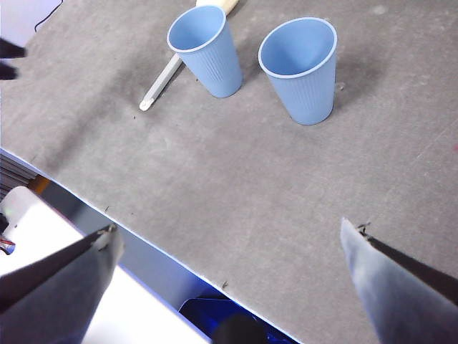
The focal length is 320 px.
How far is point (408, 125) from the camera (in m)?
0.372
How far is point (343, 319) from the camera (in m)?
0.312
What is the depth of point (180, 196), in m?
0.441
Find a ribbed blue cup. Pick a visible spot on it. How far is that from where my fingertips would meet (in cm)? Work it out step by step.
Where the fingertips would meet: at (234, 233), depth ~ 13.4 cm
Ribbed blue cup: at (296, 56), depth ~ 39.3 cm
Forward = object depth - fingertip depth = 39.3 - 13.4 = 25.9 cm
Right of the fingertips ~ 7.5 cm
Down from the fingertips ~ -16.4 cm
Distance = sqrt(forward**2 + right**2 + down**2) = sqrt(25.9**2 + 7.5**2 + (-16.4)**2) = 31.6 cm
